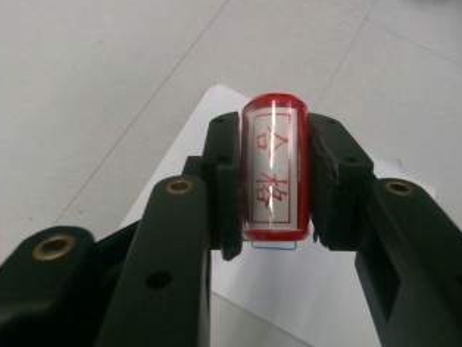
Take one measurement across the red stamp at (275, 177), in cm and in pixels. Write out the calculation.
Real size ≈ 4.8 cm
Endpoints: (275, 93), (275, 240)
Size in pixels = 240 - 93 = 147 px
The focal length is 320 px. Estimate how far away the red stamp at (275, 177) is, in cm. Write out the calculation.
Distance = focal length × real size / size in pixels = 320 × 4.8 / 147 = 10.4 cm
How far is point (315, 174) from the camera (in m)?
0.098
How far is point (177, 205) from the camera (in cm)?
7.3
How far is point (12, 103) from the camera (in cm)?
19.2
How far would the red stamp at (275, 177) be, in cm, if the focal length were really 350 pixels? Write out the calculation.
Distance = focal length × real size / size in pixels = 350 × 4.8 / 147 = 11.4 cm
